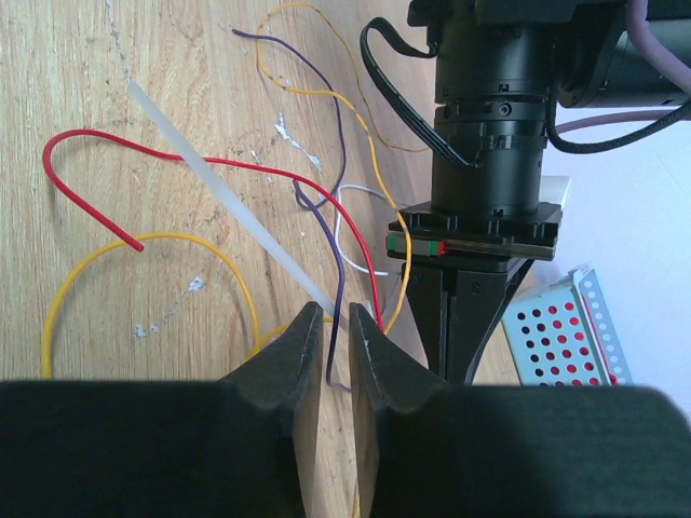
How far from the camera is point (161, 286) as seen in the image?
0.510ft

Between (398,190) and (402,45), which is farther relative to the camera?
(398,190)

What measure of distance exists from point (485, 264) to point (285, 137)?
0.131 m

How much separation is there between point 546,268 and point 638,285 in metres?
0.123

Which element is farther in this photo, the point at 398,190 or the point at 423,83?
the point at 423,83

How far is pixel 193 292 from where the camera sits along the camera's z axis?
166 mm

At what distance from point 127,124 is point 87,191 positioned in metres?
0.035

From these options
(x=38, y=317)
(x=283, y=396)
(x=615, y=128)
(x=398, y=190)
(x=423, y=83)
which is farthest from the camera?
(x=615, y=128)

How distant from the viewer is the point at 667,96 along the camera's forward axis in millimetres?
202

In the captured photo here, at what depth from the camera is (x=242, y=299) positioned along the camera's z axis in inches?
7.25

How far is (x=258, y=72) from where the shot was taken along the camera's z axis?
239 mm

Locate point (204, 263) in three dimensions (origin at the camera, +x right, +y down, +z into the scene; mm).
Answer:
(-59, 1, 173)

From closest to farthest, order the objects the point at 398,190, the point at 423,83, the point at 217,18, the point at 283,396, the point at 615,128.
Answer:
the point at 283,396 → the point at 217,18 → the point at 398,190 → the point at 423,83 → the point at 615,128

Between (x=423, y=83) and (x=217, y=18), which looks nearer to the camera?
(x=217, y=18)

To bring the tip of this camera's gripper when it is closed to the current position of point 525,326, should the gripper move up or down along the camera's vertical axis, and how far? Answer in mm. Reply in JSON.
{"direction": "down", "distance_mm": 50}

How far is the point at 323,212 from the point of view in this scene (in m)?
0.251

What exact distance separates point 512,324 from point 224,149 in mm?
361

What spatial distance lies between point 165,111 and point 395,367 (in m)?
0.153

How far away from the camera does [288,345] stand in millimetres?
101

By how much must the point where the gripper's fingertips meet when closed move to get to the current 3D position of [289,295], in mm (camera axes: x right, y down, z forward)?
(-23, -2, 59)

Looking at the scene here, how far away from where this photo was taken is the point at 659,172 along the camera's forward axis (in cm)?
57.8

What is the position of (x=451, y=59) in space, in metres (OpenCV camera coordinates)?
(0.051, -0.098, 0.206)

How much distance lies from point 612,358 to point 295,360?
0.608 metres

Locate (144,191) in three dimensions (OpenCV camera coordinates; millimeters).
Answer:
(-78, -27, 160)

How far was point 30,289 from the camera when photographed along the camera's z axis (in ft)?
0.400

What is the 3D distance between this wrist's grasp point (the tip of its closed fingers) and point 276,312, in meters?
0.056

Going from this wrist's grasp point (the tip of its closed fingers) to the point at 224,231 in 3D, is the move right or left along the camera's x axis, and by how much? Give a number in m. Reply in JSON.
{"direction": "left", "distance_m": 0.049}
